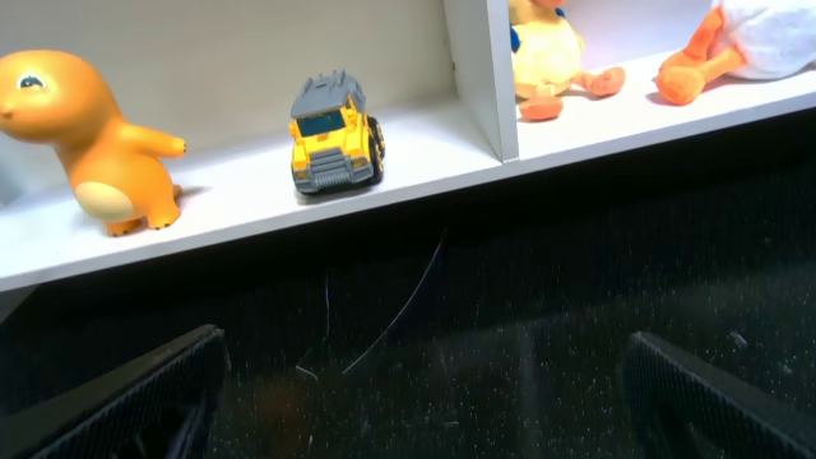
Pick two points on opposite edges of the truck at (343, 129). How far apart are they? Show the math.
Physical size ~ 6.7 cm
Opposite edges: (293, 138), (377, 123)
Size in the image = sqrt((377 - 293)**2 + (138 - 123)**2) = 85 px
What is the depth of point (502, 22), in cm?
24.5
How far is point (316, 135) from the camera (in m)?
0.292
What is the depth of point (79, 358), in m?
0.366
